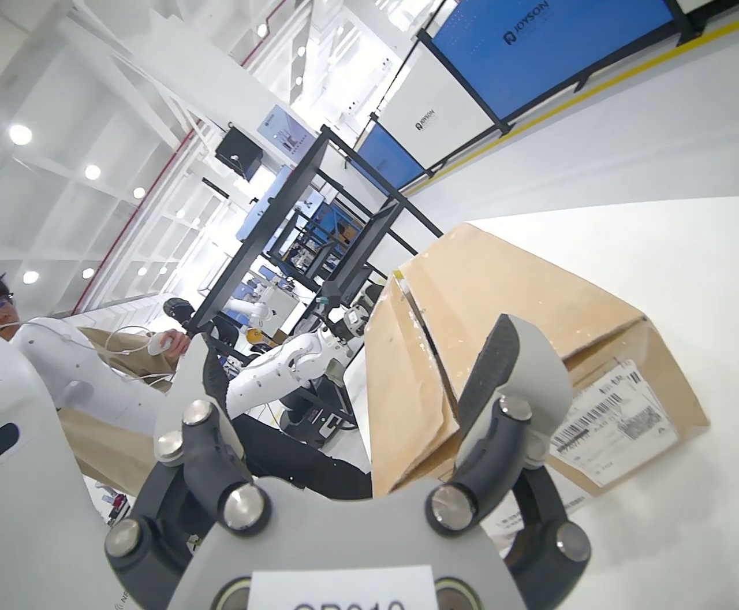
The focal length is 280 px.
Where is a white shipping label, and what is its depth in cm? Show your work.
Location: (612, 421)
Opposite edges: (562, 462), (657, 397)
Apparent size = √((657 − 562)² + (462 − 397)²) = 115 px
Actual size ≈ 8.8 cm
Depth = focal length × actual size ÷ apparent size = 280 × 8.8 ÷ 115 = 21.4 cm
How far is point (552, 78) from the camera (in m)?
1.927
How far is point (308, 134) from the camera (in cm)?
352.2
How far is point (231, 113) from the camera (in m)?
3.412
